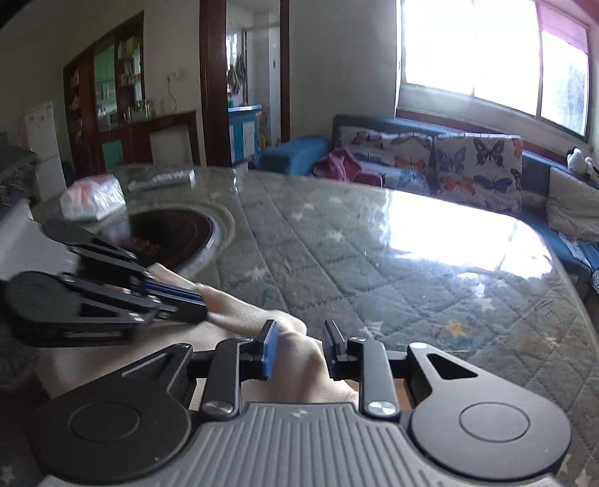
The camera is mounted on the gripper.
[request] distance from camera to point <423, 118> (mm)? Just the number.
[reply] 1781
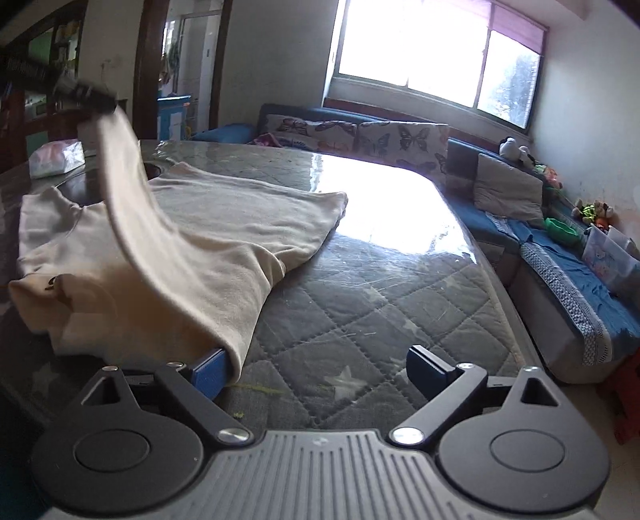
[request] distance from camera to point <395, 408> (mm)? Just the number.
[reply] 156
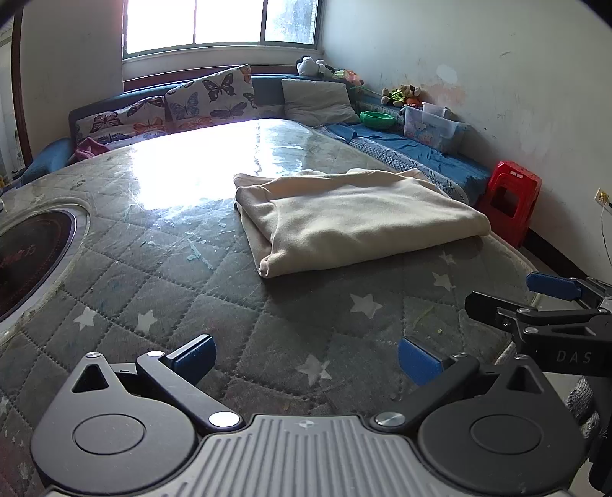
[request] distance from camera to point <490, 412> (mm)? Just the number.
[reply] 55
